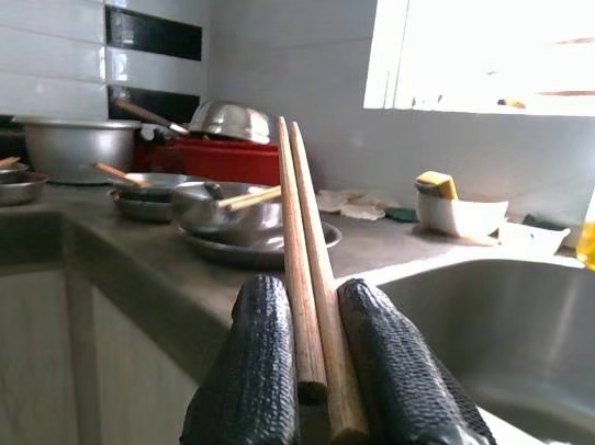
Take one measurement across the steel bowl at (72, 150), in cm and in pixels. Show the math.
Physical size ≈ 19.2 cm
Edges: (27, 149), (131, 153)
Apparent size = √((131 - 27)² + (153 - 149)²) = 104 px
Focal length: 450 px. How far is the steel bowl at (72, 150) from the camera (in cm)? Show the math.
Distance from the camera = focal length × physical size / apparent size = 450 × 19.2 / 104 = 83.1 cm
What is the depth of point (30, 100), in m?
1.04
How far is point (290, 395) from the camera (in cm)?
6.3
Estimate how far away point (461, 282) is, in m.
0.53
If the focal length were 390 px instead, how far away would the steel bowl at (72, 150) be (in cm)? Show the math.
Distance from the camera = focal length × physical size / apparent size = 390 × 19.2 / 104 = 72.0 cm
